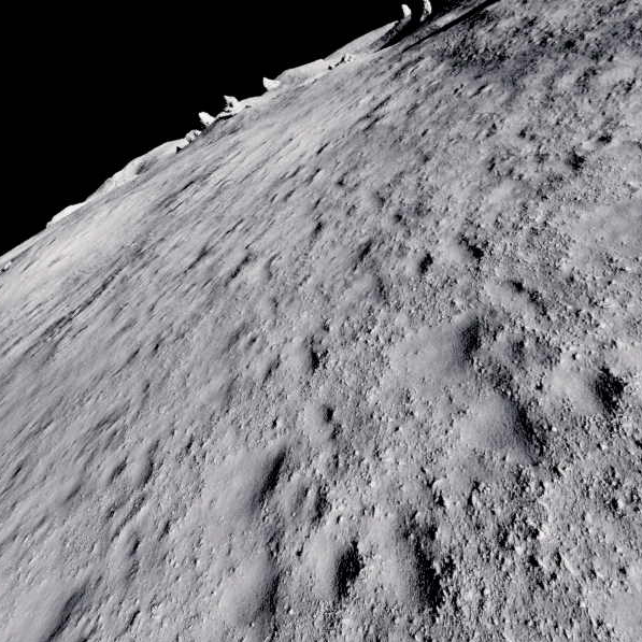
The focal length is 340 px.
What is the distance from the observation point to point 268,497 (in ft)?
18.6

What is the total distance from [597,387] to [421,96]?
601 inches

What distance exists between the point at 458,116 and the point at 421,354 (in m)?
10.2

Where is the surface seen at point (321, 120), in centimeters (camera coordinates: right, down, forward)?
(3, -1193, 2039)

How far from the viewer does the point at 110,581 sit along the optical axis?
5.97 meters

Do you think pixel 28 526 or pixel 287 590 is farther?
pixel 28 526

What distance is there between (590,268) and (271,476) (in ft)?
21.2

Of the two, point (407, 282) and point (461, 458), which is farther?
point (407, 282)

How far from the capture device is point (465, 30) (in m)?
20.1

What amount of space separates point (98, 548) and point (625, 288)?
1013cm

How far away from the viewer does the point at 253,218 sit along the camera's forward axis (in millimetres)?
14211

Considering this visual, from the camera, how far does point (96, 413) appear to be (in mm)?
9693

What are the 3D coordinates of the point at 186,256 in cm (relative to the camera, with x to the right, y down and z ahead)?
(-567, -275, 1473)

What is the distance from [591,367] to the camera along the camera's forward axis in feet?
15.4

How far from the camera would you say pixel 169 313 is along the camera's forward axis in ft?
38.8

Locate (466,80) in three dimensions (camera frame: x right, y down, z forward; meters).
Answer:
(5.99, -9.93, 13.91)

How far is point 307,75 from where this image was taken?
253ft

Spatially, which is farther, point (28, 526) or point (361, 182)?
point (361, 182)

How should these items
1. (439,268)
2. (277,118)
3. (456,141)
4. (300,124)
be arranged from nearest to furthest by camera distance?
(439,268)
(456,141)
(300,124)
(277,118)

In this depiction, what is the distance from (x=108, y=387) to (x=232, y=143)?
26551mm

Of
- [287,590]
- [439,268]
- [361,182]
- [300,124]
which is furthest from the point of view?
[300,124]

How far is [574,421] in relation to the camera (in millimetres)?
4370

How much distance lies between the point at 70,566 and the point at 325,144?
56.7 feet
